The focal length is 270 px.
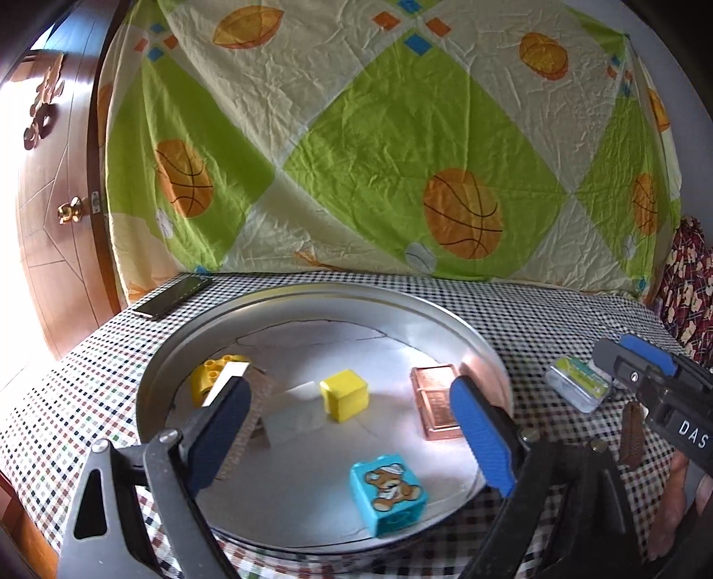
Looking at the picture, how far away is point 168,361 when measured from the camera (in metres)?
0.193

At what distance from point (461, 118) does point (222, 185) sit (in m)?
0.429

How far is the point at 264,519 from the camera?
0.124 m

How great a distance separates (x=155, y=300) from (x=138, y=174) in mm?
289

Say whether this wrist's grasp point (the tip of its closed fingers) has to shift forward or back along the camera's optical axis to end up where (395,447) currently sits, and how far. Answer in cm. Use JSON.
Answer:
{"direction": "forward", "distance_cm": 5.0}

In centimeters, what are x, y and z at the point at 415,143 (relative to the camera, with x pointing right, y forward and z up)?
(10.6, 36.7, 25.5)

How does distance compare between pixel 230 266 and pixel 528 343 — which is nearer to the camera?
pixel 528 343

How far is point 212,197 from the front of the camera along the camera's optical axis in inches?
16.97

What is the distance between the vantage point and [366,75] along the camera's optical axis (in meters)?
0.318

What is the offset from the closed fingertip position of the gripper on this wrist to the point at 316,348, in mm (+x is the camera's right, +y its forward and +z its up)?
(-35, 163, -14)

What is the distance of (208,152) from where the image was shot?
15.36 inches

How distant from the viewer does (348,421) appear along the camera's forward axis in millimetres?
204

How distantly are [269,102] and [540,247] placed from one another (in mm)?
557

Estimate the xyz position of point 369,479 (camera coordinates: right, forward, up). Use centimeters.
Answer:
(1.2, 12.8, -9.6)

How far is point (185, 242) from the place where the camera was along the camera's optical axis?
1.525ft

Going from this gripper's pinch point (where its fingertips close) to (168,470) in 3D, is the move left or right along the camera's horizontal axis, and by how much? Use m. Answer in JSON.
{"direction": "left", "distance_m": 0.048}

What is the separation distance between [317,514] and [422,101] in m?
0.515

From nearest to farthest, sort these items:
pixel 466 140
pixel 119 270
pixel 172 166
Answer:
pixel 466 140
pixel 172 166
pixel 119 270

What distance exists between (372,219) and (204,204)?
0.311m

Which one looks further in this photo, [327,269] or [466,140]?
[327,269]

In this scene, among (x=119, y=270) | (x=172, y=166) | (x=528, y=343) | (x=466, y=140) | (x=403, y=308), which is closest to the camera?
(x=403, y=308)

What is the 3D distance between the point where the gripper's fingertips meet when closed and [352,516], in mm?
96

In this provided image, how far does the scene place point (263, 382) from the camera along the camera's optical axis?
0.160m

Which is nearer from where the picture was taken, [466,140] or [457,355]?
[457,355]

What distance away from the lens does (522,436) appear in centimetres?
6.7

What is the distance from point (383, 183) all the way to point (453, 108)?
18.3 cm

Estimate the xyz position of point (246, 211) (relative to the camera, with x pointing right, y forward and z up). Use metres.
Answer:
(-0.184, 0.449, 0.169)
